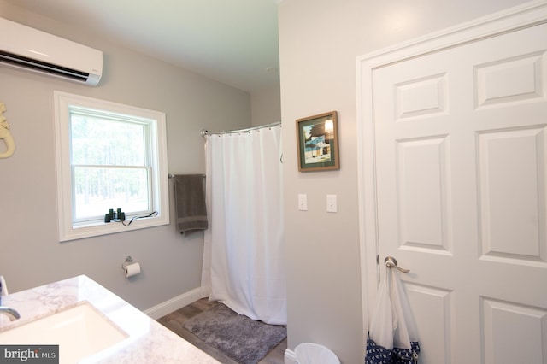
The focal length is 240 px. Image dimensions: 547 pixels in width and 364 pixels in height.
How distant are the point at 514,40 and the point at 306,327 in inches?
73.5

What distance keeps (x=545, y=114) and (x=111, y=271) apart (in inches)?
115

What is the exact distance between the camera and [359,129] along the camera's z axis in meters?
1.34

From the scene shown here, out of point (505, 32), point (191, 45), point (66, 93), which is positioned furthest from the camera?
point (191, 45)

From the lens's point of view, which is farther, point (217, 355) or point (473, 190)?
point (217, 355)

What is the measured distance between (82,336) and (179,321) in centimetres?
160

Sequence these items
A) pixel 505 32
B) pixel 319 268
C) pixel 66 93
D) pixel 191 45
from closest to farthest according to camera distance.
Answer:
pixel 505 32 → pixel 319 268 → pixel 66 93 → pixel 191 45

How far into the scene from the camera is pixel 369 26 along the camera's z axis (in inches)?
51.4

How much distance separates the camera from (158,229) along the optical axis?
2.37 metres

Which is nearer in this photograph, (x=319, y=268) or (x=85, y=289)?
(x=85, y=289)

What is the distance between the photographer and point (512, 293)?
40.0 inches

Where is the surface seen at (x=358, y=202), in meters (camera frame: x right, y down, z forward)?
(0.49, 0.12, 1.37)

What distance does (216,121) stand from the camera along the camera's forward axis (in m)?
2.92

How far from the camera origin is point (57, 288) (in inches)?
42.3

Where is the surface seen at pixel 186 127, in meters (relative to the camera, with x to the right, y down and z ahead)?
(-0.95, -0.60, 2.61)

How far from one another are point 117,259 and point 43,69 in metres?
1.55

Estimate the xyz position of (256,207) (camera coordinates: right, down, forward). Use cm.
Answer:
(-17, 25, 236)

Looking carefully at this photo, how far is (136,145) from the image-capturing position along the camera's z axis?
7.75 ft

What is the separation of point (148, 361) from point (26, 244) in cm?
175

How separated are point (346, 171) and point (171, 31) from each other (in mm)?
1799

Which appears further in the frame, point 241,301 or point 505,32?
point 241,301

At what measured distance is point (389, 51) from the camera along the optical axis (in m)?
1.25

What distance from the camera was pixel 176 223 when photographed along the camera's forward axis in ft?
8.20
